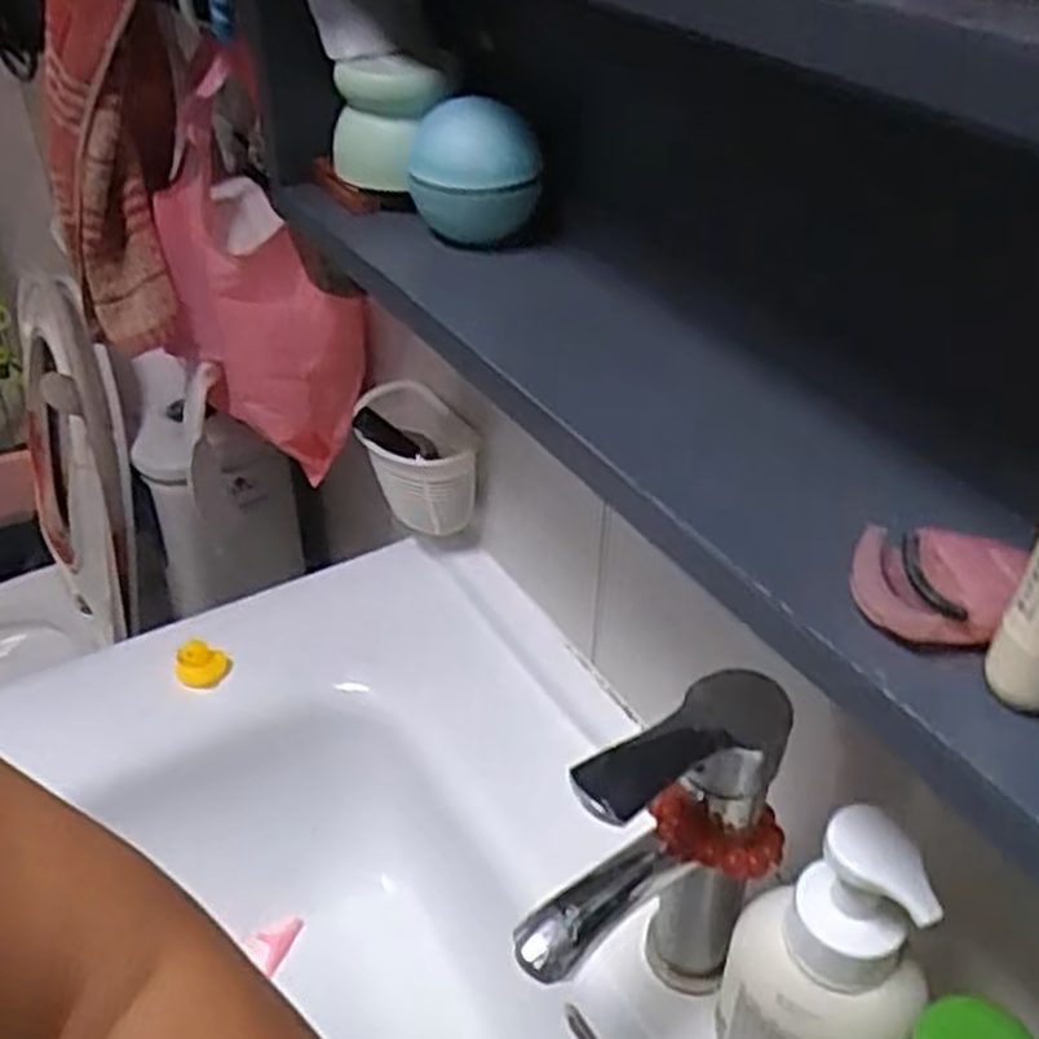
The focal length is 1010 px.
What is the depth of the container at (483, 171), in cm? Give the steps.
Edges: (476, 95), (477, 248)
True span ≈ 7.7 cm
Span in the image = √((477 - 476)² + (248 - 95)²) = 153 px
Distance = focal length · true span / span in the image = 1010 · 7.7 / 153 = 50.8 cm
